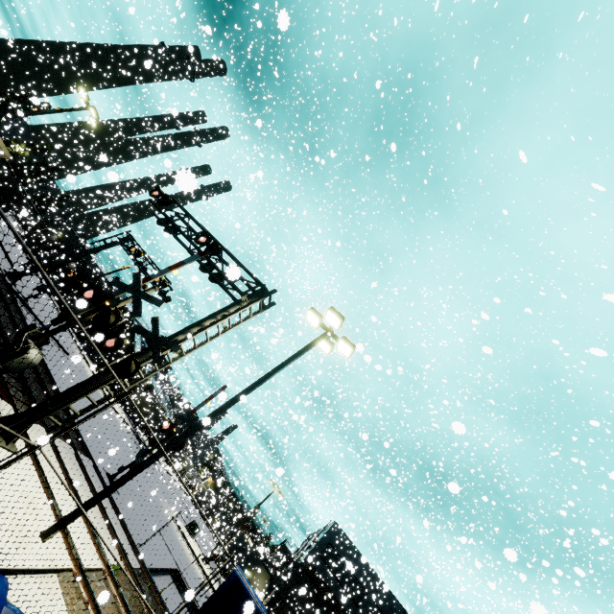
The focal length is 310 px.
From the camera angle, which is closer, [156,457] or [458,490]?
[458,490]

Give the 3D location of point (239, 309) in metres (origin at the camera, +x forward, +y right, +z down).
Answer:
(11.40, -2.51, 0.09)

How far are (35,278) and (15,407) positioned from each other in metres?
43.8

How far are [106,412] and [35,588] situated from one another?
30084mm

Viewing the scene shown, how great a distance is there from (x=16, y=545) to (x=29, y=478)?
2.59 meters

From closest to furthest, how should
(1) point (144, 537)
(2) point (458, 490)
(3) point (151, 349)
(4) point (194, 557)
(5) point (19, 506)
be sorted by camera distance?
(2) point (458, 490) < (5) point (19, 506) < (3) point (151, 349) < (1) point (144, 537) < (4) point (194, 557)

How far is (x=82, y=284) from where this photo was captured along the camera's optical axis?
25250mm

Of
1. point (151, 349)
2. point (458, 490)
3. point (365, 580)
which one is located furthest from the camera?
point (365, 580)

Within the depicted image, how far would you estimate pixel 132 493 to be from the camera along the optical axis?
63.4ft

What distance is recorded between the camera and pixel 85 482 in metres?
12.3

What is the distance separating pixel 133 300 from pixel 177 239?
5731mm

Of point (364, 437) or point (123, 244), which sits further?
point (123, 244)

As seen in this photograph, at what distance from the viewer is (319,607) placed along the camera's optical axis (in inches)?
1465

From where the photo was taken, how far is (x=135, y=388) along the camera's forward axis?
165 ft

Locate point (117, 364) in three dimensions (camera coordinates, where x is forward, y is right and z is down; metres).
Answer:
(9.12, -5.63, 1.70)

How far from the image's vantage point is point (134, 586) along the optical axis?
6004 millimetres

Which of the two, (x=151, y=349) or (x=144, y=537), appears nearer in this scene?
(x=151, y=349)

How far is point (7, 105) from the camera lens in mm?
73000

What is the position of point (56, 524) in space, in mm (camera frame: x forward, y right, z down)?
(7305, -5969, 5170)

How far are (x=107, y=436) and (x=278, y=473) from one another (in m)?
24.9

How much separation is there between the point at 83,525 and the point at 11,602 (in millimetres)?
4944

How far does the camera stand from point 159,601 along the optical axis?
39.3 ft

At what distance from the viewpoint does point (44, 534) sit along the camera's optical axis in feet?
23.5
